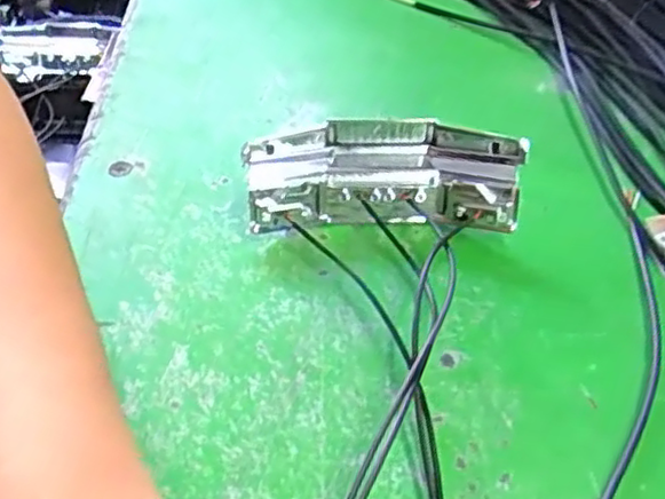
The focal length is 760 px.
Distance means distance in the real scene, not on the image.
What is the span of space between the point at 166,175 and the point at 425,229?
0.346 feet

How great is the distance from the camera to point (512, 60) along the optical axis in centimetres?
36.7

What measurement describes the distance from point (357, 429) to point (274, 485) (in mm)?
30

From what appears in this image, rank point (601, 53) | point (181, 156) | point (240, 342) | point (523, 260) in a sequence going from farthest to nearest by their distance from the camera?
1. point (601, 53)
2. point (181, 156)
3. point (523, 260)
4. point (240, 342)

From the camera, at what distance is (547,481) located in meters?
0.218

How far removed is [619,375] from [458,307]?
55 millimetres

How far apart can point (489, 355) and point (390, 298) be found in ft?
0.129

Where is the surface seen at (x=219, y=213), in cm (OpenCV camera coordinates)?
(-4.3, -1.4, 29.1)

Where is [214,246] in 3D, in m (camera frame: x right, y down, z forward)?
(-0.043, -0.001, 0.280)

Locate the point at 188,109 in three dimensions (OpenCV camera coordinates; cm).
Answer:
(-6.3, -6.1, 33.2)

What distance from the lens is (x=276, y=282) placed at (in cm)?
26.8

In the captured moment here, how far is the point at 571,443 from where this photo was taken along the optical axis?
227 millimetres

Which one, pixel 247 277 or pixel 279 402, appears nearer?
pixel 279 402

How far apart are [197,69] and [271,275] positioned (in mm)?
135

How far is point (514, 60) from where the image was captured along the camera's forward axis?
36.6cm

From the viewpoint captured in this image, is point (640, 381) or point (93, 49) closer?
point (640, 381)

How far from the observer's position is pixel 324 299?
10.36 inches

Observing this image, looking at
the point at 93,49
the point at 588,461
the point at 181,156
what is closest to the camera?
the point at 588,461

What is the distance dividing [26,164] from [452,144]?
148mm

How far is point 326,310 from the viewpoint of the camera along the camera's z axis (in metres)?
0.258

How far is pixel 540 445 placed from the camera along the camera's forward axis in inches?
8.90

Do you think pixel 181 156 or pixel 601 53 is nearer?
pixel 181 156

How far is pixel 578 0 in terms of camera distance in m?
0.387
